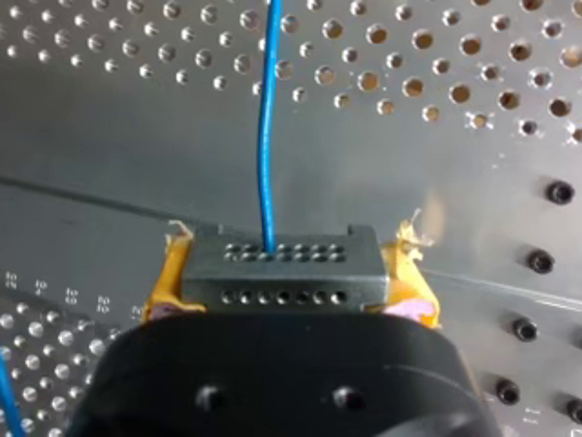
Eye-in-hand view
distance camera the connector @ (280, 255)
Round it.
0.12 metres.
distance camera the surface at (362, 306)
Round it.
0.12 metres.
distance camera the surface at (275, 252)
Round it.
0.12 metres.
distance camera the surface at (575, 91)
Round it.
0.23 metres.
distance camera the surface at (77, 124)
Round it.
0.29 metres.
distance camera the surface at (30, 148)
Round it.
0.30 metres.
